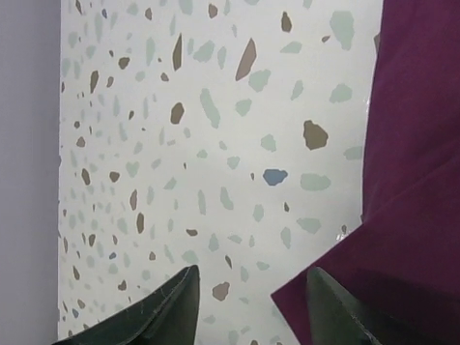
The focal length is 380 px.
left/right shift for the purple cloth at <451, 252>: Right by 76 millimetres.
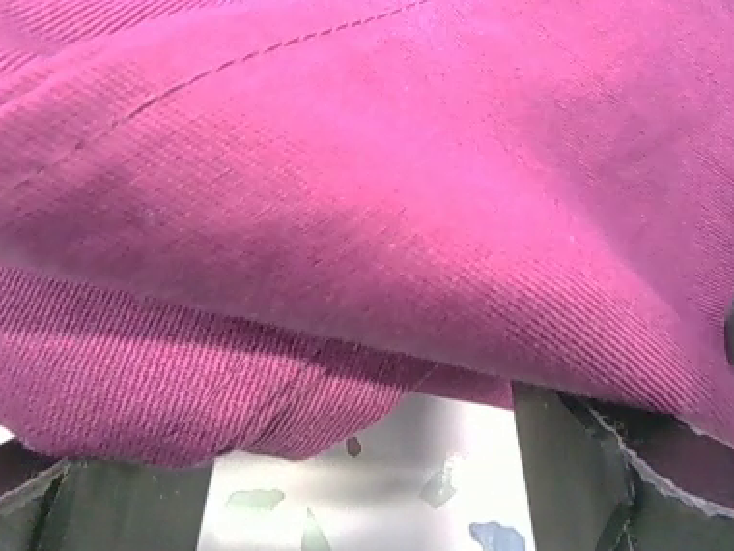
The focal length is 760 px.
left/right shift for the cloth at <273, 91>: Left by 7 millimetres.
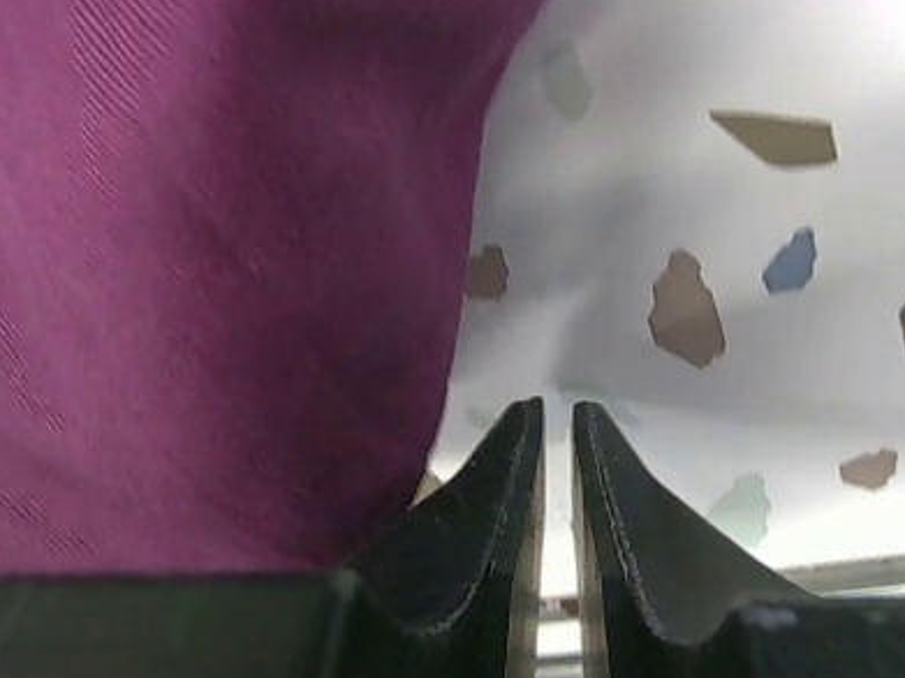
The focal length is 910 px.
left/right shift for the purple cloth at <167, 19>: Left by 40 millimetres.
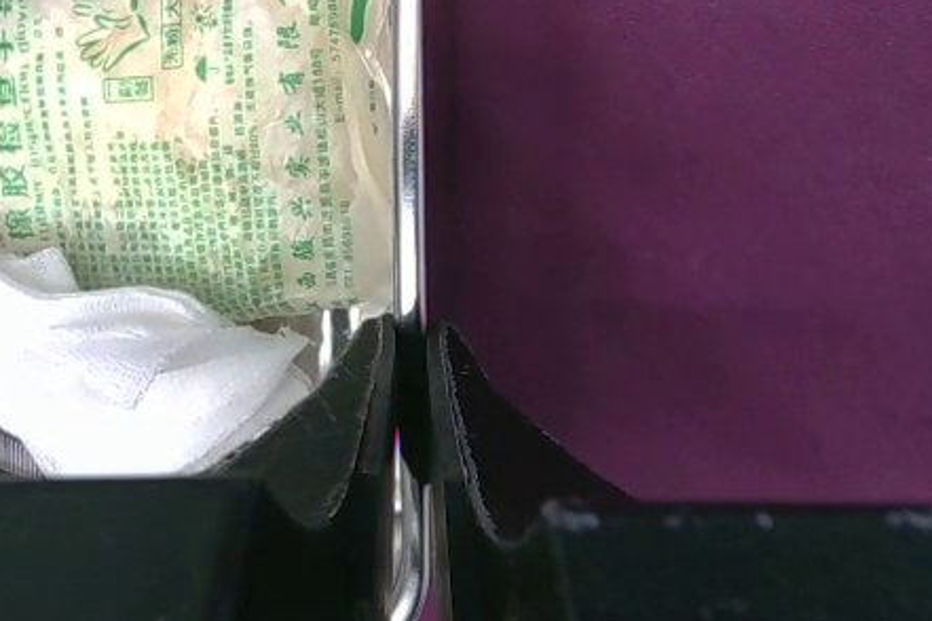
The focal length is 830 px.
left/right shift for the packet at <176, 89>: Left by 43 millimetres.
